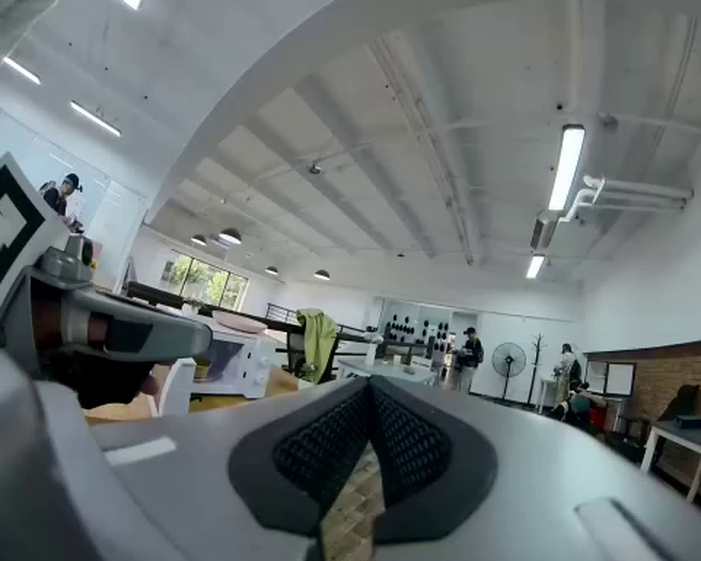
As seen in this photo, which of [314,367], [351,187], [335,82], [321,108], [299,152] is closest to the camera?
[314,367]

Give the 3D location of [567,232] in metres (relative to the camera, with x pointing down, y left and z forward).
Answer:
(-0.717, -3.295, 2.436)

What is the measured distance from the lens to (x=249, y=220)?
221.33 inches

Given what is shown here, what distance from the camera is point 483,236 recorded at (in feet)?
12.67

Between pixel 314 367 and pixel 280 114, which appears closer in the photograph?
pixel 314 367

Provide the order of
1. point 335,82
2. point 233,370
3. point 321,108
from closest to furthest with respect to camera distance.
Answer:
1. point 233,370
2. point 335,82
3. point 321,108

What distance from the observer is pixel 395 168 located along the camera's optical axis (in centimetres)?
307.3

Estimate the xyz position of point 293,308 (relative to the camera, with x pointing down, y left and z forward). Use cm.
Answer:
(81.0, 166.3, 642.8)

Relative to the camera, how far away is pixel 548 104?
3.949ft

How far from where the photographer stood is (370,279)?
6.38 metres

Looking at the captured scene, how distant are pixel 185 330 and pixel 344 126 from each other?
319.5 centimetres

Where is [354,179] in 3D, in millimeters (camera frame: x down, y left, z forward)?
(-1770, -56, 3694)

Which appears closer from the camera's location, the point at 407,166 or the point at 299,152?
the point at 407,166

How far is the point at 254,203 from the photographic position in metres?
4.99

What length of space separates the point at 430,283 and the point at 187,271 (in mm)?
6611

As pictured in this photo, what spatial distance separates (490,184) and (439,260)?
3225 mm

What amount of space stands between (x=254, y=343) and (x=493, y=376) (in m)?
5.13

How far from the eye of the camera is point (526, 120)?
1.47 meters

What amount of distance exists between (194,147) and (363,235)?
4364 millimetres

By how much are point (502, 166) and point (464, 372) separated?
3.96 meters

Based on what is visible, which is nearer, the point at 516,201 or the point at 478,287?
the point at 516,201

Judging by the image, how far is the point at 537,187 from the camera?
217.8 centimetres

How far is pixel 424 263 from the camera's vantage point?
5.83 metres
